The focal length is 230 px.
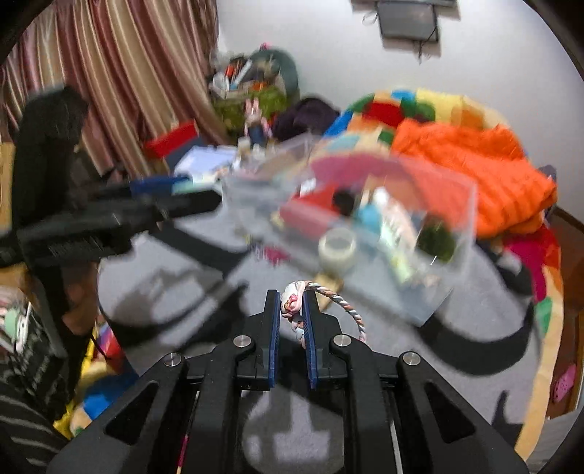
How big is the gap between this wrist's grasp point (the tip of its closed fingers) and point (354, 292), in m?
0.095

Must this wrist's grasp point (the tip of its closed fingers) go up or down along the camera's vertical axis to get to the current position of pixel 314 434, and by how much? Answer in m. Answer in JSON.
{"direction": "down", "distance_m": 0.099}

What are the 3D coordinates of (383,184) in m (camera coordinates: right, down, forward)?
(0.129, -0.077, 0.276)

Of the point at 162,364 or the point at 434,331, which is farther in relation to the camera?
the point at 434,331

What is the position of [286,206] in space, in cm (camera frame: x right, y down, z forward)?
(-0.1, -3.0, 19.4)

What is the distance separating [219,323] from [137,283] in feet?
0.461

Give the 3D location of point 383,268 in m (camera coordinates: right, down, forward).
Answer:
(0.073, 0.020, 0.160)

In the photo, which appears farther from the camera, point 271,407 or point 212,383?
point 271,407

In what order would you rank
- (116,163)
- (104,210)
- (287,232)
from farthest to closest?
(116,163)
(287,232)
(104,210)

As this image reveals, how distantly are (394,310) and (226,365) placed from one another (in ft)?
0.536

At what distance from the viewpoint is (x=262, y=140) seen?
3.703 ft

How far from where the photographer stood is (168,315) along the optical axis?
0.672 feet

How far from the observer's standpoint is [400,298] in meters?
0.167

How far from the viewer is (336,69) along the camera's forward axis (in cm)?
133.3

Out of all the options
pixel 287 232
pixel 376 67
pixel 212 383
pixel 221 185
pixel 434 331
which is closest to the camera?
pixel 212 383

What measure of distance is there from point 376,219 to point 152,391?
22.6 cm

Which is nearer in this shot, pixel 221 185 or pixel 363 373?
pixel 363 373

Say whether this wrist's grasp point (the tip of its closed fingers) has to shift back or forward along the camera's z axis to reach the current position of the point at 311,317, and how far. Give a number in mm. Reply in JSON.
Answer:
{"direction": "back", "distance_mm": 32}

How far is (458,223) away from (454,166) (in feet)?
0.914

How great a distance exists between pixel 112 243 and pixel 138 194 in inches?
3.94

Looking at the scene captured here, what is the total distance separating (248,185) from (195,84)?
183.9cm

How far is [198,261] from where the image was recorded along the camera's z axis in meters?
0.259

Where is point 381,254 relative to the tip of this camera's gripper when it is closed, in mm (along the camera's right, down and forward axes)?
(66, -27, 23)

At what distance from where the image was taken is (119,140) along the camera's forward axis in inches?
48.17

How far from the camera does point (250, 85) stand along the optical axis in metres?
1.454

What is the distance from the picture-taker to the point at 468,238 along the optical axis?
0.131 metres

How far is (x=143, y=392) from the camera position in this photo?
0.049m
